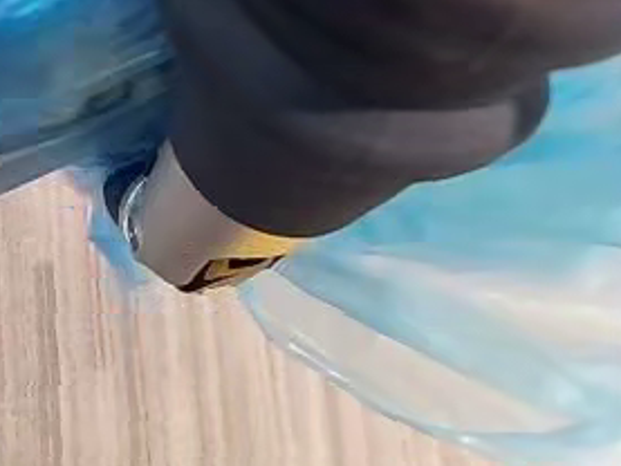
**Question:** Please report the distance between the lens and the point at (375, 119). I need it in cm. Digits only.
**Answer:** 8.4

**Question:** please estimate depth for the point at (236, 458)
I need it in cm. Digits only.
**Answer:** 81.9

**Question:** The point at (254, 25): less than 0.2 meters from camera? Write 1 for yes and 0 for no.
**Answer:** 1

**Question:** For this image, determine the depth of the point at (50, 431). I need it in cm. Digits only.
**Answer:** 62.3

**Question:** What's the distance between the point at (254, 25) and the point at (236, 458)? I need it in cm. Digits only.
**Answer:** 80.0

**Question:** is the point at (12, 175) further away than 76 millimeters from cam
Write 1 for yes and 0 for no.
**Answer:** 1

